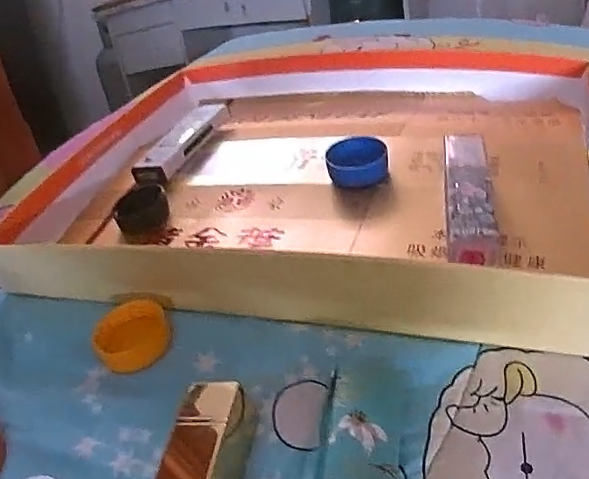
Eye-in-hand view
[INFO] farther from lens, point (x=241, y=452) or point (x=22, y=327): point (x=22, y=327)
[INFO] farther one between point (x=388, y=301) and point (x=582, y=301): point (x=388, y=301)
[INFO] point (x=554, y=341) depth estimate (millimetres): 160
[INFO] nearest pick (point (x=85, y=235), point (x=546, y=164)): point (x=546, y=164)
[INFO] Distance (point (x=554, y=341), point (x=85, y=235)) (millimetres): 244
